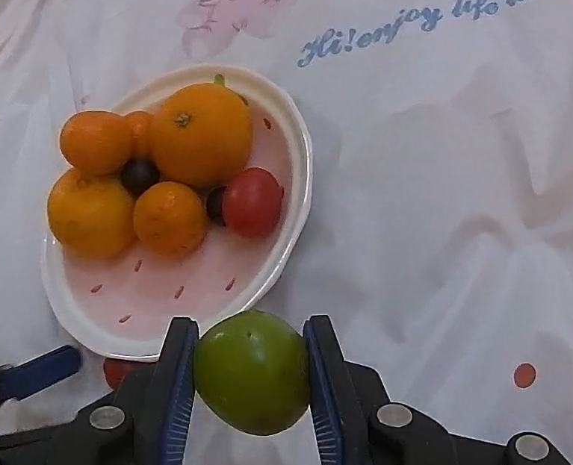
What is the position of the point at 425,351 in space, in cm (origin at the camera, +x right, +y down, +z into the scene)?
(6.3, 5.4, 19.6)

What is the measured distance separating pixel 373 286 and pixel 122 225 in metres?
0.151

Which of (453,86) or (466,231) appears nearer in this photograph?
(466,231)

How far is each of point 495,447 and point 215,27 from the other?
1.078 feet

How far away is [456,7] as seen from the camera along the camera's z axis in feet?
0.801

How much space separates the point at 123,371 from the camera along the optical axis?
0.236 metres

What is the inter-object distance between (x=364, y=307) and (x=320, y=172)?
77 mm

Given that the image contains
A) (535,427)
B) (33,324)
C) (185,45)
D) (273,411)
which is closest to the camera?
(273,411)

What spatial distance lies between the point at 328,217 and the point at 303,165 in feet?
0.098

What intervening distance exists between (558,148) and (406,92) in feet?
0.289

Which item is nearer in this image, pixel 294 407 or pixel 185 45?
pixel 294 407

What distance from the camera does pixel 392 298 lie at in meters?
0.213

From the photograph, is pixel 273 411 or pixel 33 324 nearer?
pixel 273 411

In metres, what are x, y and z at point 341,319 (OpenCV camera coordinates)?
(0.027, 0.042, 0.221)

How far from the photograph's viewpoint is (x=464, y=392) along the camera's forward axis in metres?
0.179

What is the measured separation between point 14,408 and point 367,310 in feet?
0.836

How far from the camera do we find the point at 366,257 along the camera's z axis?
22.4cm

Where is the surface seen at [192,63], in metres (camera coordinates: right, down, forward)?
(-0.068, -0.125, 0.319)

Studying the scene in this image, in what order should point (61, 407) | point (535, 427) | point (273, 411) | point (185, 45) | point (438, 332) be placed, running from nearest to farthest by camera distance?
point (273, 411), point (535, 427), point (438, 332), point (61, 407), point (185, 45)

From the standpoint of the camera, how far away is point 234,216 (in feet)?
0.796

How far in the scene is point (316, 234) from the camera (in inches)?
9.33

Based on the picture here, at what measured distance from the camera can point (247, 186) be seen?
24.2 centimetres

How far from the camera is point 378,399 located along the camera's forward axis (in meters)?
0.089
